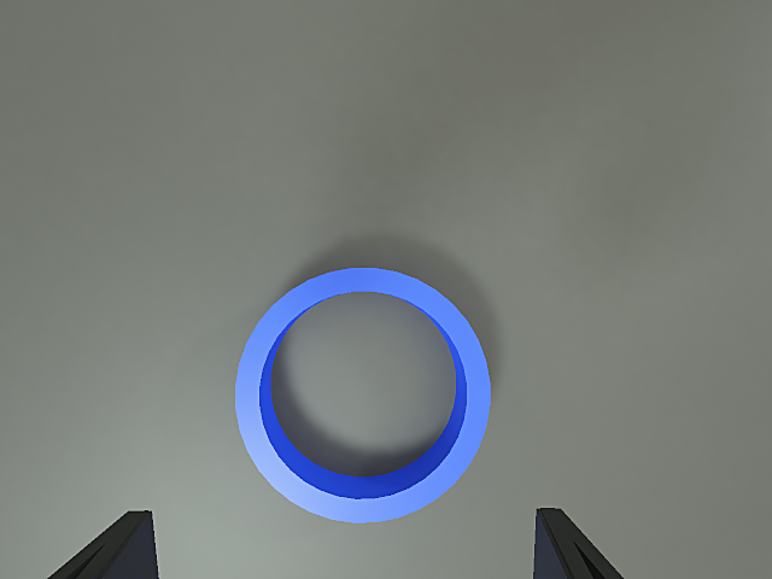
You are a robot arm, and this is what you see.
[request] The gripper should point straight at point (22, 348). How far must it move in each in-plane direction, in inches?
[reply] left 5.4 in; up 0.3 in
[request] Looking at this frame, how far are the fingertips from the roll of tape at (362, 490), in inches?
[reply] around 4.1 in
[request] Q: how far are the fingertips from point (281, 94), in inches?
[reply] around 7.0 in
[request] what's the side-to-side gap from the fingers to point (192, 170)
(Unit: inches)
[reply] left 2.8 in
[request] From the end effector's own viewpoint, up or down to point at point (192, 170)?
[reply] up
